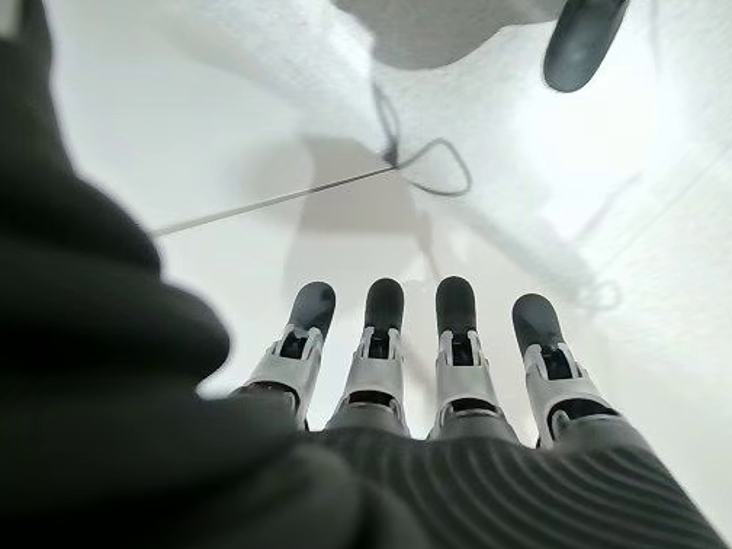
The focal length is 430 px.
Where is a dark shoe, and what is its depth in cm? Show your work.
Location: (591, 15)
Edge pixels: (567, 2), (618, 27)
Size in pixels = √((618 - 567)² + (27 - 2)²) = 57 px
True size ≈ 5.9 cm
Distance from the camera = focal length · true size / size in pixels = 430 · 5.9 / 57 = 44.5 cm
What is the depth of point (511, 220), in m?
0.564
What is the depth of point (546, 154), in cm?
52.7
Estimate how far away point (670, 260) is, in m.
0.539
